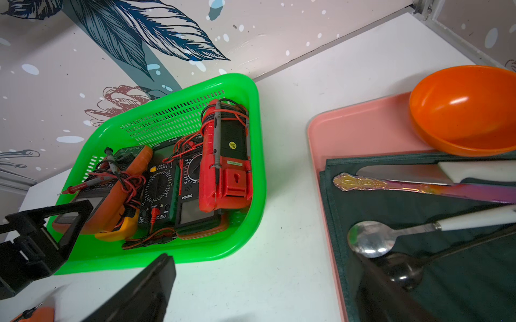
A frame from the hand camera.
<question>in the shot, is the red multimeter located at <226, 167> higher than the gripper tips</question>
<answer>yes</answer>
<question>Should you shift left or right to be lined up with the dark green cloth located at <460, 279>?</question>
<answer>right</answer>
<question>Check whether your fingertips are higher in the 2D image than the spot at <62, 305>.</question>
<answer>yes</answer>
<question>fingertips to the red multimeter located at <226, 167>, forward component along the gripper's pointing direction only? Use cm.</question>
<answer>16.6 centimetres</answer>
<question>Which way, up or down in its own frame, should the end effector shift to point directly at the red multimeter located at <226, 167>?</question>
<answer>down</answer>
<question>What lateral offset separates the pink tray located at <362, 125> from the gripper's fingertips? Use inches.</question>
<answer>6.5 inches right</answer>
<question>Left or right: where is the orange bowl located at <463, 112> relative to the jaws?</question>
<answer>right</answer>
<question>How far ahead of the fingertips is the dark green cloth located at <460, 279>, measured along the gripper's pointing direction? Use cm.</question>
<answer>5.2 centimetres</answer>
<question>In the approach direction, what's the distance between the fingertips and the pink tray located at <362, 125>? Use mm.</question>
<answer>225 millimetres</answer>
